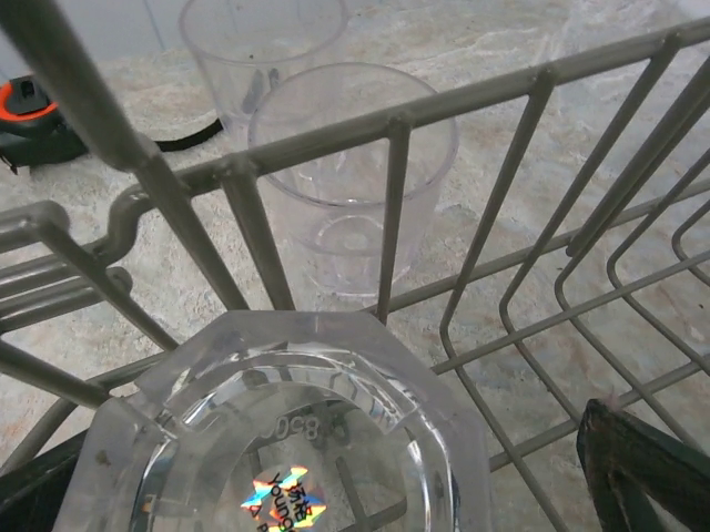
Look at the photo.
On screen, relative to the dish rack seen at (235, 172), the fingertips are lower.
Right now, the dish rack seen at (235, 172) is 6.1 cm from the gripper tips.
